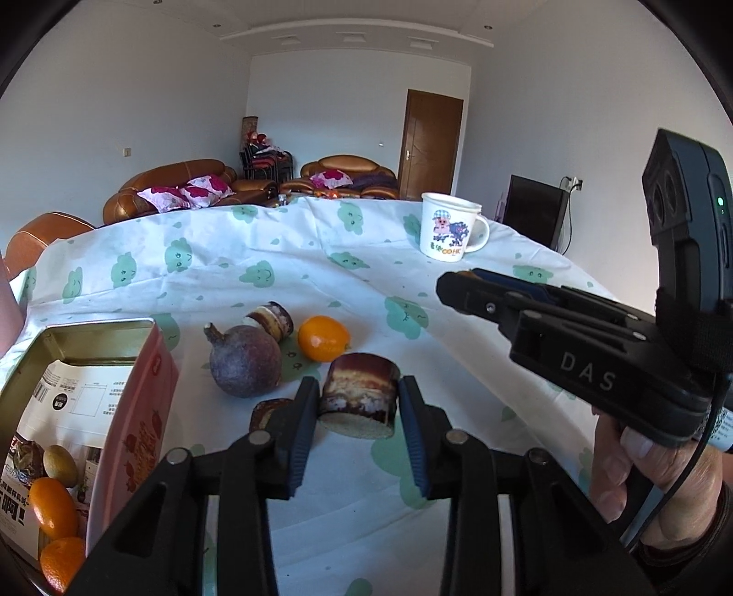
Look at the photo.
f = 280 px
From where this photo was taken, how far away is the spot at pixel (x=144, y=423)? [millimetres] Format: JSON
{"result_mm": 115}
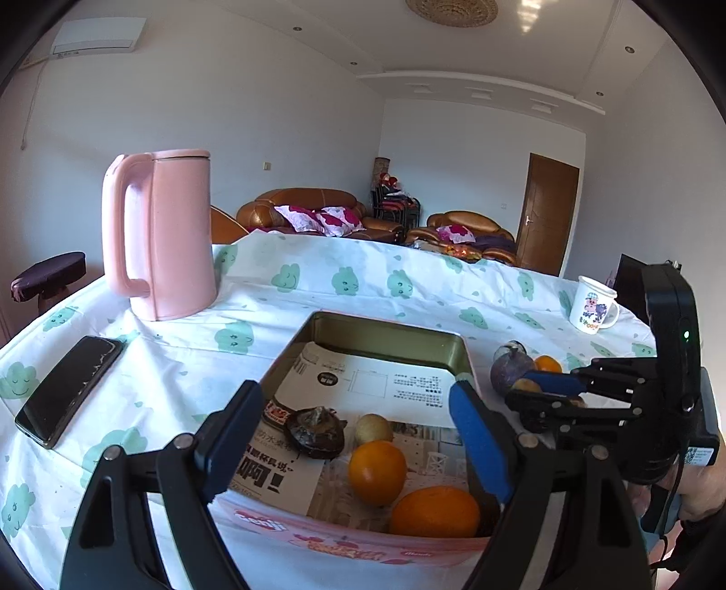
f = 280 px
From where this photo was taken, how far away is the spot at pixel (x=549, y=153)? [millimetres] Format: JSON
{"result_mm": 3028}
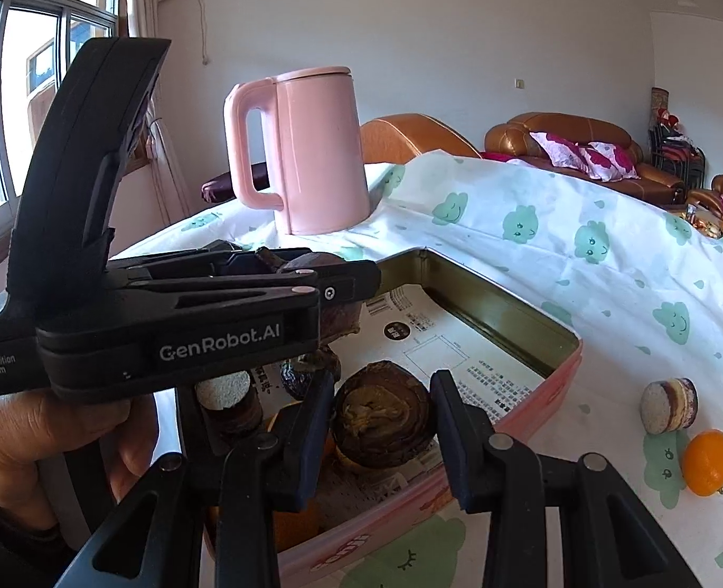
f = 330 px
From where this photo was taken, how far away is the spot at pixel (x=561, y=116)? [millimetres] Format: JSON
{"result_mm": 2189}
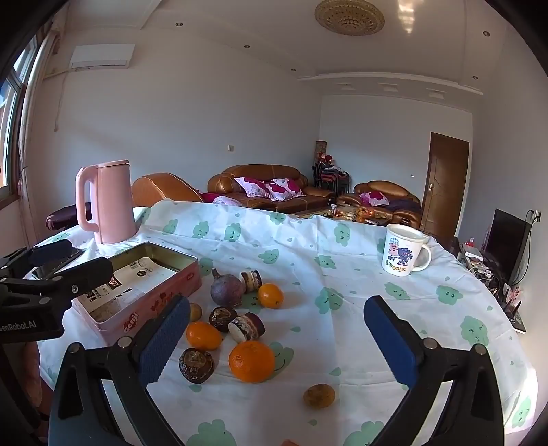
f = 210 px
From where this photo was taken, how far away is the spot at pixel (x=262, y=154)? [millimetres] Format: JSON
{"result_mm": 3457}
